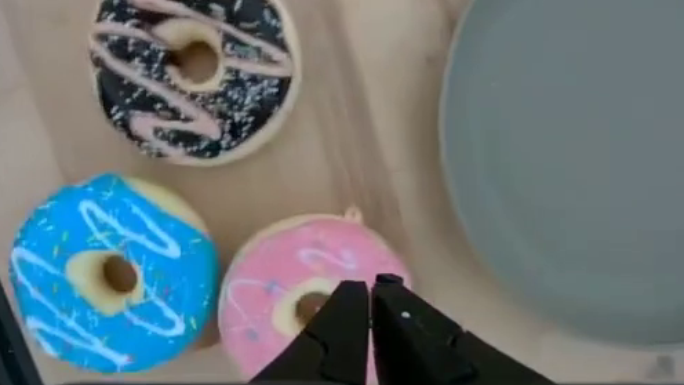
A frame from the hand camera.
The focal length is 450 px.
Prompt: For someone behind the camera facing the same way, is the blue donut at 99,218 on their left-hand side?
Response: Yes.

Prompt: Switching this landscape shot to portrait by rotating it 90 degrees to the right, is the chocolate donut at 195,123 above or below the pink donut at 315,251?
Response: Above.

Prompt: Putting the pink donut at 315,251 into the spot the chocolate donut at 195,123 currently occupies means moving it which way in the image, left or right?
Response: Left.

Prompt: Rotate this image 180 degrees: would the chocolate donut at 195,123 then appear higher than the pink donut at 315,251?
Response: No.

